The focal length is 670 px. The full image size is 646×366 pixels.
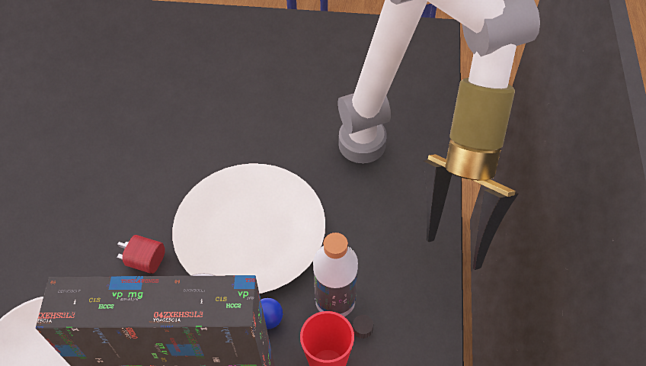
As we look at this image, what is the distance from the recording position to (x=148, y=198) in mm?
1069

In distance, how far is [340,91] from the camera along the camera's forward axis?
1.195 metres

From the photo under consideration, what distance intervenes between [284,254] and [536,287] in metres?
0.428

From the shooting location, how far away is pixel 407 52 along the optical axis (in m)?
1.250

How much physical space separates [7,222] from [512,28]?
803 millimetres

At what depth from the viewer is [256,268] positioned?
99.1cm

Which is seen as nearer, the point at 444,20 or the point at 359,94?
the point at 359,94

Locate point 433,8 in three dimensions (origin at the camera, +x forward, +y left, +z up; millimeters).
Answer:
(2256, -374, 590)

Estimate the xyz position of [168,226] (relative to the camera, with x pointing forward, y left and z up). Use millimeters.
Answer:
(1039, 240, -67)

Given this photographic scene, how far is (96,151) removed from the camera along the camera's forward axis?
1126 mm

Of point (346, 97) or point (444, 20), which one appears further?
point (444, 20)

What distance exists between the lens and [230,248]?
101.1 centimetres

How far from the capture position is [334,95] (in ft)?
3.904

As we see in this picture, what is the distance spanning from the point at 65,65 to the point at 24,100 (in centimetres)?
10.0

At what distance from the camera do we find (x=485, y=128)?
779 mm

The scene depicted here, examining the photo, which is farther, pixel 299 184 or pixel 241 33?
pixel 241 33

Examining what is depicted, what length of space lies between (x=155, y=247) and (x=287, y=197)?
21.7 cm
